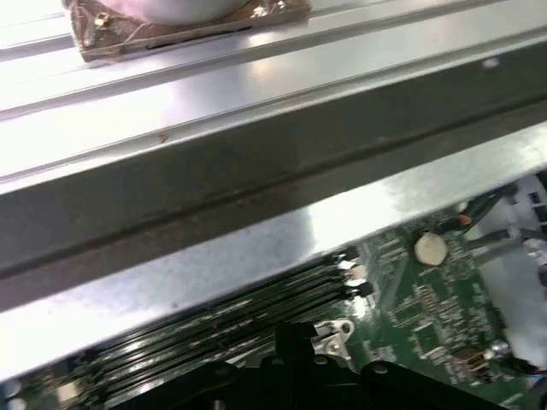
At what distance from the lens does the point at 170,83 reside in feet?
0.72

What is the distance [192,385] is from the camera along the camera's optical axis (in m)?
0.10

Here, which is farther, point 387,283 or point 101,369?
point 387,283

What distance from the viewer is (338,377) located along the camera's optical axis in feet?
0.33

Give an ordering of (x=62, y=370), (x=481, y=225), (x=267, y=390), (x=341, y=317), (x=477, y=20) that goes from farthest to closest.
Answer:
(x=477, y=20), (x=481, y=225), (x=341, y=317), (x=62, y=370), (x=267, y=390)

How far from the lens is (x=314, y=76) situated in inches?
9.30

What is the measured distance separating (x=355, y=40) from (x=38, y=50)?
0.21 metres

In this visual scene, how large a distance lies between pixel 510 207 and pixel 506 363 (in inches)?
4.22

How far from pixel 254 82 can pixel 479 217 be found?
177 mm

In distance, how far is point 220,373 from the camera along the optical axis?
102 mm

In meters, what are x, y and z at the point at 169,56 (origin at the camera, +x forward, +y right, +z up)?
(0.223, -0.067, 0.101)

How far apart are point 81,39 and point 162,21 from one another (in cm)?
5.1

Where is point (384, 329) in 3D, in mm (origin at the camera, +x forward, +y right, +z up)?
(195, 65, -69)

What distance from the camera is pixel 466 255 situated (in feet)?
0.69

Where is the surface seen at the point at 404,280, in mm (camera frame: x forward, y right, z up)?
(202, 80, -43)

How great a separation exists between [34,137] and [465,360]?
0.918ft

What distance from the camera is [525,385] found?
204 millimetres

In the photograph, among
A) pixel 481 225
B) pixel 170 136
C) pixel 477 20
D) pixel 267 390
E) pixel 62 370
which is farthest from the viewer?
pixel 477 20

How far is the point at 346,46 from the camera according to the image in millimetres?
246

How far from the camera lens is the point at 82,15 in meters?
0.21

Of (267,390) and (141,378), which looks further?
(141,378)

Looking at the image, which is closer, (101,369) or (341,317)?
(101,369)
